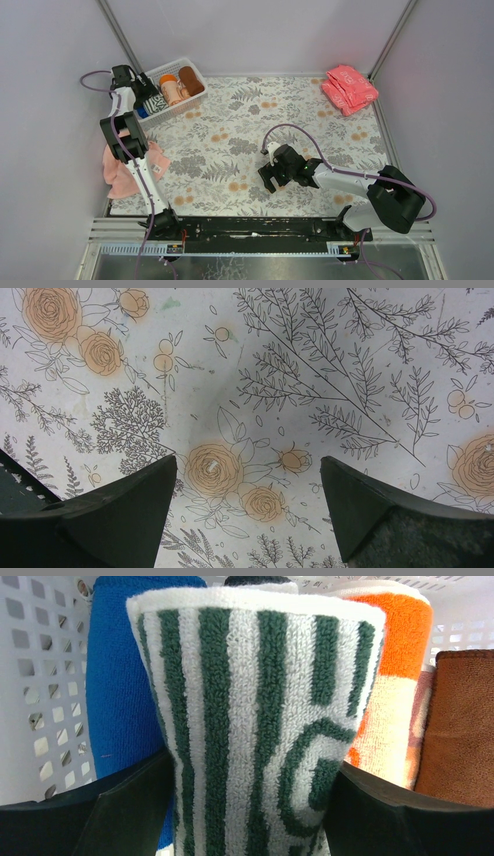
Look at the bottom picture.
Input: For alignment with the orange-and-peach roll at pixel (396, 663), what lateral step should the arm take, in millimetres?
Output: Looks like 103 millimetres right.
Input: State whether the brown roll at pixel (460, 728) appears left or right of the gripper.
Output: Right, no doubt.
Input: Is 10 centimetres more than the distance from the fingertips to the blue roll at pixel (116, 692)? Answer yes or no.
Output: Yes.
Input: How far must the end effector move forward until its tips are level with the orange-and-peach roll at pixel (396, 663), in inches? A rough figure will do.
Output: 2 inches.
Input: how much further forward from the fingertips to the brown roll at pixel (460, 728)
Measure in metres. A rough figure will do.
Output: I'd say 0.04 metres.
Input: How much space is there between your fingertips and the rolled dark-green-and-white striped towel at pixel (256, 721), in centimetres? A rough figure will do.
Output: That's about 7 centimetres.
